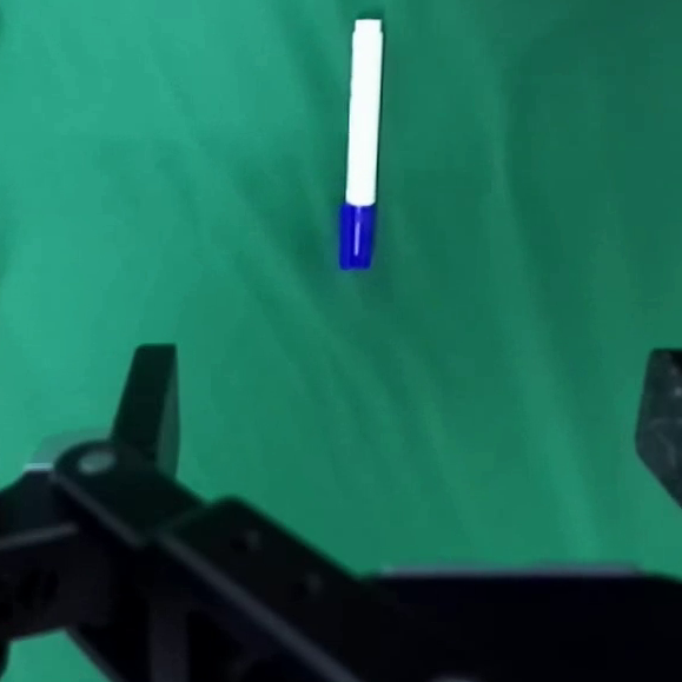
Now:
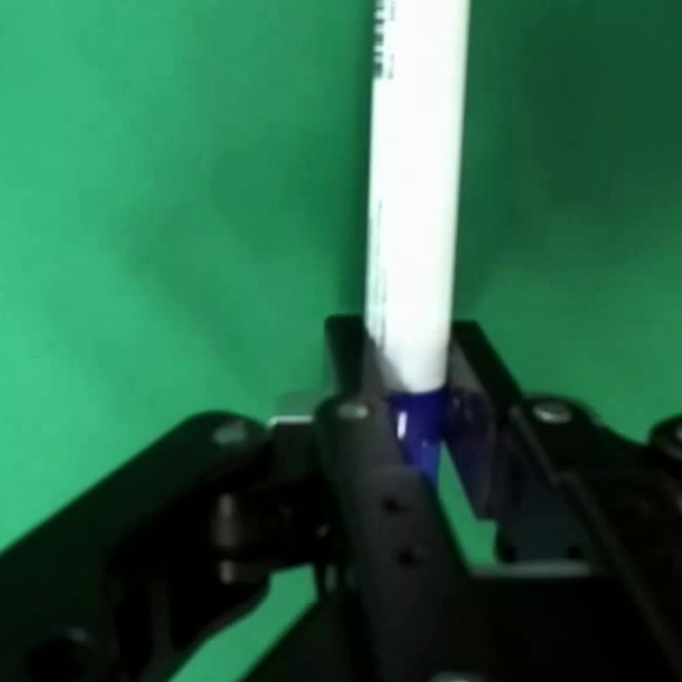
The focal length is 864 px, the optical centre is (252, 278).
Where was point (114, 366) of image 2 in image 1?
[139, 209]
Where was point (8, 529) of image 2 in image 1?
[68, 271]
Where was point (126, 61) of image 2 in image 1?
[182, 90]
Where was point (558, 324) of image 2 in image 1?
[322, 240]
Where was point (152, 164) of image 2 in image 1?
[180, 131]
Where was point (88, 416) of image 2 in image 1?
[121, 228]
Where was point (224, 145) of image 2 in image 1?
[210, 132]
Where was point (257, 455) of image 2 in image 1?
on the gripper
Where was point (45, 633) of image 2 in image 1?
on the gripper
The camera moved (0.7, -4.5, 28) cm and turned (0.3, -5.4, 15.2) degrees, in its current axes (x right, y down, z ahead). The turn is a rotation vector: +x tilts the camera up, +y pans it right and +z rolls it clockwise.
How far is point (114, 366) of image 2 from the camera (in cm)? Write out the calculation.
Same point in image 1: (139, 209)
Lens distortion: small
With the camera's turn undone = (139, 209) rotated by (-0.3, 5.4, -15.2) degrees = (207, 235)
Shift in y = 235 - 366 = -131 px
Pixels from centre = 235 - 278 = -43 px
Depth = (focal length * move down - pixels from centre * move ahead) / shift = (864 * (-4.5) - (-43) * 28) / (-131) = (-3888 - (-1204)) / (-131) = -2684 / (-131) = 20.5 cm
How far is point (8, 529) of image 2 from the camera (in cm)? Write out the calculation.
Same point in image 1: (68, 271)
Lens distortion: small
With the camera's turn undone = (68, 271) rotated by (-0.3, 5.4, -15.2) degrees = (156, 313)
Shift in y = 313 - 529 = -216 px
Pixels from centre = 313 - 278 = 35 px
Depth = (focal length * move down - pixels from centre * move ahead) / shift = (864 * (-4.5) - 35 * 28) / (-216) = (-3888 - 980) / (-216) = -4868 / (-216) = 22.5 cm
